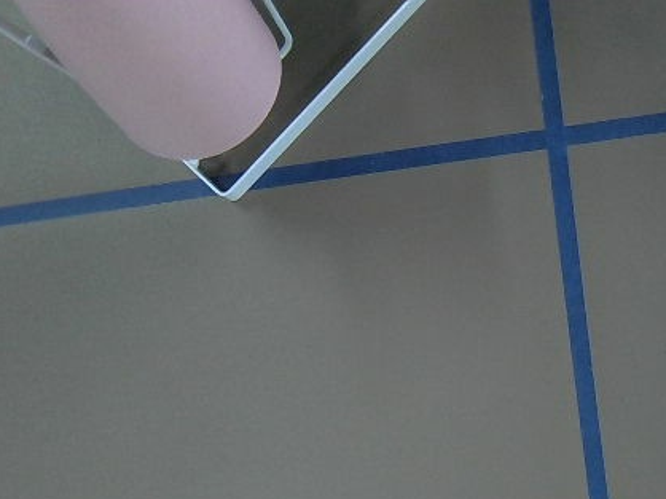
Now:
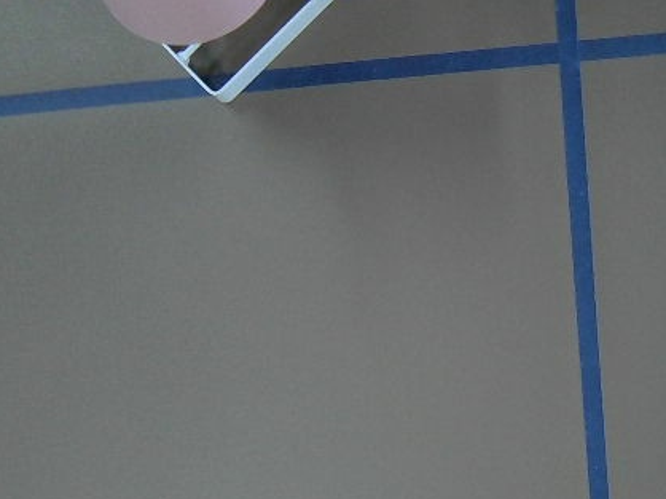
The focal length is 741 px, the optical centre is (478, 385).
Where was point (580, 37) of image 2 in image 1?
[566, 123]
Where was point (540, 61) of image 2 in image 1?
[529, 147]
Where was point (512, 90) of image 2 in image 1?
[503, 175]
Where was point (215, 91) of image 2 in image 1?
[224, 191]
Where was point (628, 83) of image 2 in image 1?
[614, 164]
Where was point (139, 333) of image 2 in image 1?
[157, 422]
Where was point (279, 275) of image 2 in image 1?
[289, 360]
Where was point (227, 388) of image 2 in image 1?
[242, 470]
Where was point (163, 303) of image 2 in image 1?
[179, 392]
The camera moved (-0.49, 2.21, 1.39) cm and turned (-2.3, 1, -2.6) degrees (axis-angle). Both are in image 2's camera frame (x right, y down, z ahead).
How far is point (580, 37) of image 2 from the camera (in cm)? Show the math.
In image 1: (566, 123)
Lens distortion: small
With the camera's turn undone = (566, 123) rotated by (2.3, -1, 2.6) degrees = (567, 94)
Disparity in y = 94 - 37 = 57 px
Pixels from centre = 94 - 385 = -291 px
Depth = (focal length · move down - pixels from centre · move ahead) / disparity = (741 · 2.21 - (-291) · 1.39) / 57 = (1637.61 - (-404.49)) / 57 = 2042.1 / 57 = 35.8 cm
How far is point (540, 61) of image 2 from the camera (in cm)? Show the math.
In image 1: (529, 147)
Lens distortion: small
With the camera's turn undone = (529, 147) rotated by (2.3, -1, 2.6) degrees = (528, 116)
Disparity in y = 116 - 61 = 55 px
Pixels from centre = 116 - 385 = -269 px
Depth = (focal length · move down - pixels from centre · move ahead) / disparity = (741 · 2.21 - (-269) · 1.39) / 55 = (1637.61 - (-373.91)) / 55 = 2011.52 / 55 = 36.6 cm
